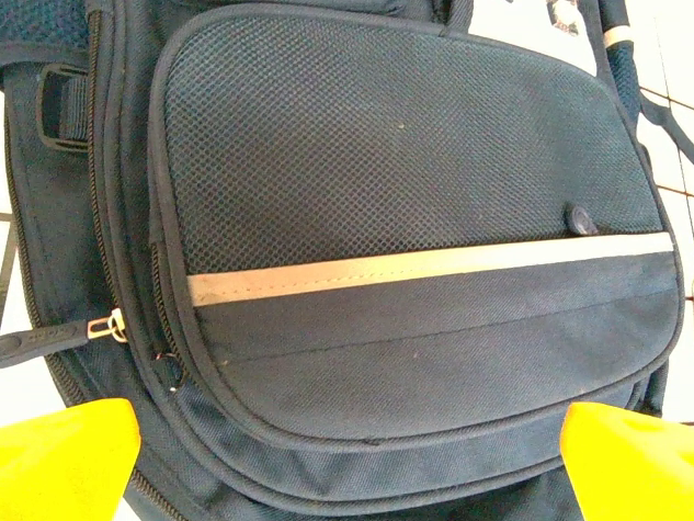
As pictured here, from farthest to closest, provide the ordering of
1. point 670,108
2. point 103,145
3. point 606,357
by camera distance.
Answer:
1. point 670,108
2. point 606,357
3. point 103,145

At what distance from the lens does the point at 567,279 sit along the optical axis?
177 millimetres

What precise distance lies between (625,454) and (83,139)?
180mm

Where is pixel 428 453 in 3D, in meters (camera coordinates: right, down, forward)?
(0.031, 0.074, 0.164)

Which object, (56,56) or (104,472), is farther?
(56,56)

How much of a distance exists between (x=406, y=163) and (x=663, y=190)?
34.8 centimetres

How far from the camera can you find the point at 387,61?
16.9 cm

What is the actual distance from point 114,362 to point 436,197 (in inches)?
5.09

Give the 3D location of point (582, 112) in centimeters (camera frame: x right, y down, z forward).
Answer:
(11.9, -7.4, 21.8)

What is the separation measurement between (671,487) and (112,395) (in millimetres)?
153

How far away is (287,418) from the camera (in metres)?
0.13

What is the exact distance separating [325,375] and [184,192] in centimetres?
7.2

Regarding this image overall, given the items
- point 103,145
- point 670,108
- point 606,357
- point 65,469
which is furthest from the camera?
point 670,108

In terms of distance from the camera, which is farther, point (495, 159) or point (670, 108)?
point (670, 108)

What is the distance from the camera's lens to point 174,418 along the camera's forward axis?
0.14m

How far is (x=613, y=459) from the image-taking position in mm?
78

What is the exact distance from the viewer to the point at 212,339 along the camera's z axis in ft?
0.42

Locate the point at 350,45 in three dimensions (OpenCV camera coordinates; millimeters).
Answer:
(1, -81, 162)

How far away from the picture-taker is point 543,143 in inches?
7.71

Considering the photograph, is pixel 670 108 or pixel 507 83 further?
pixel 670 108

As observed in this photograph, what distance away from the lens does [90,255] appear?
0.512 ft

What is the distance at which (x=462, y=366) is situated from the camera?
0.502 ft

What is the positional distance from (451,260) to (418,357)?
3.7 centimetres
